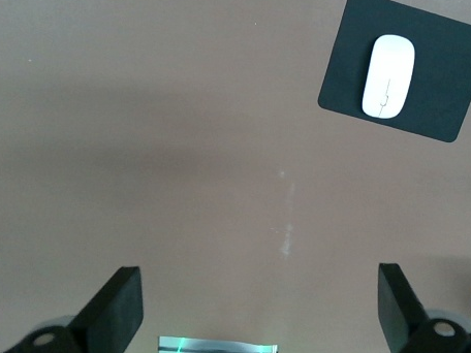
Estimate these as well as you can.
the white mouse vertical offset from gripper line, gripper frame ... up by 11.6cm
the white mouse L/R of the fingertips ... right
